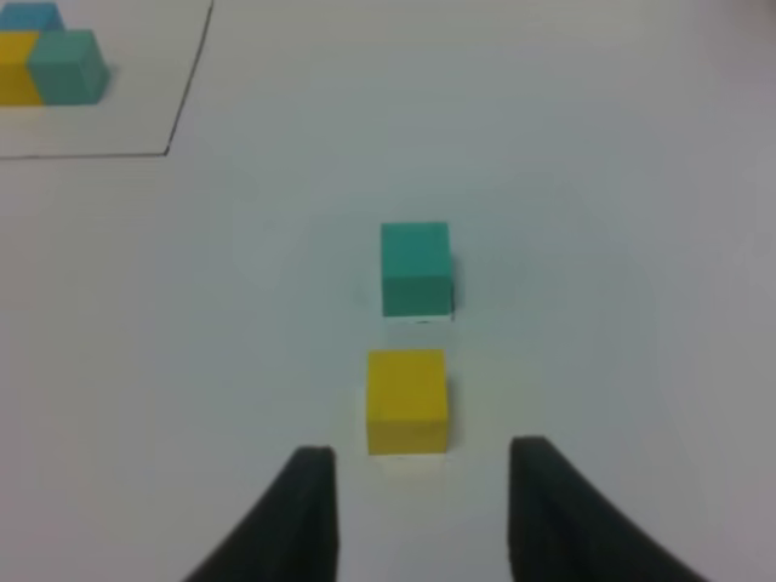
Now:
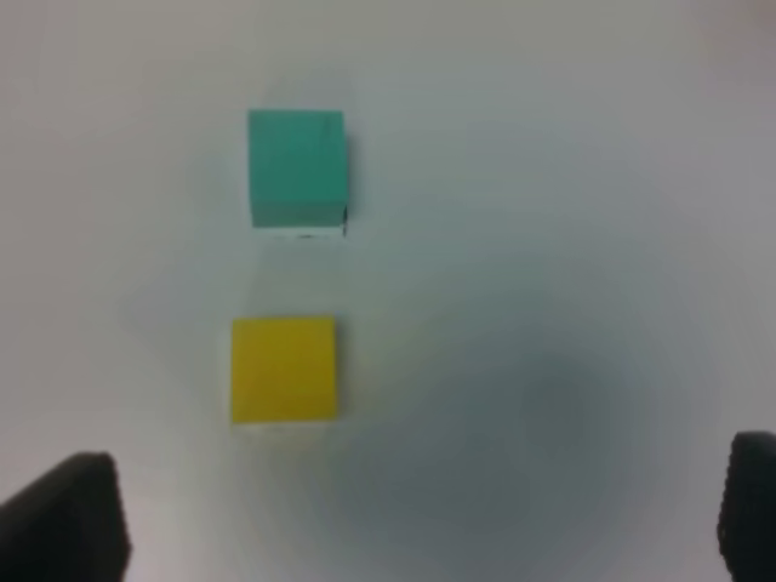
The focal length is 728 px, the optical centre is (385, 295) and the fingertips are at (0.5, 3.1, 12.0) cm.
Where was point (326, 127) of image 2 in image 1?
[436, 233]
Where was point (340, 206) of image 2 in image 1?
[446, 285]
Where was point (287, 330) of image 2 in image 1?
[409, 356]
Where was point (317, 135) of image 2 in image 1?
[429, 237]
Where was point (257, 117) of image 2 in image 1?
[387, 228]
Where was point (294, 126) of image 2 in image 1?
[412, 233]
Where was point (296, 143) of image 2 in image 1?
[414, 242]
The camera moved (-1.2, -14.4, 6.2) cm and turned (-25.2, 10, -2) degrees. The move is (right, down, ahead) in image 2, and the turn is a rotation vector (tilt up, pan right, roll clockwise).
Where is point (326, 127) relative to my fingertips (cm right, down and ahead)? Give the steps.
Same point in image 1: (436, 233)
Lens distortion: small
With the camera's turn undone = (436, 233) rotated by (25.2, -10, 2) degrees = (313, -128)
Parallax in y = -128 - 127 = -255 px
Pixels from centre = -128 - 295 = -423 px
Depth = (focal length · move down - pixels from centre · move ahead) / parallax = (728 · (-14.4) - (-423) · 6.2) / (-255) = (-10483.2 - (-2622.6)) / (-255) = -7860.6 / (-255) = 30.8 cm
Right of the camera = (x - centre x) · depth / focal length = (326 - 385) · 30.8 / 728 = -2.5 cm
Down from the camera = (y - centre y) · depth / focal length = (127 - 295) · 30.8 / 728 = -7.1 cm
Offset = (right, down, depth) - fingertips = (-2.5, -7.1, 30.8) - (0.5, 3.1, 12.0) = (-3.0, -10.2, 18.8) cm
If I closed now, would that point be between the fingertips? no
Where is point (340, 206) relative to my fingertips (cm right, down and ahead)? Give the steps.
Same point in image 1: (446, 285)
Lens distortion: small
With the camera's turn undone = (446, 285) rotated by (25.2, -10, 2) degrees = (323, -61)
Parallax in y = -61 - 206 = -267 px
Pixels from centre = -61 - 295 = -356 px
Depth = (focal length · move down - pixels from centre · move ahead) / parallax = (728 · (-14.4) - (-356) · 6.2) / (-267) = (-10483.2 - (-2207.2)) / (-267) = -8276 / (-267) = 31.0 cm
Right of the camera = (x - centre x) · depth / focal length = (340 - 385) · 31.0 / 728 = -1.9 cm
Down from the camera = (y - centre y) · depth / focal length = (206 - 295) · 31.0 / 728 = -3.8 cm
Offset = (right, down, depth) - fingertips = (-1.9, -3.8, 31.0) - (0.5, 3.1, 12.0) = (-2.4, -6.9, 19.0) cm
If I closed now, would that point be between the fingertips? no
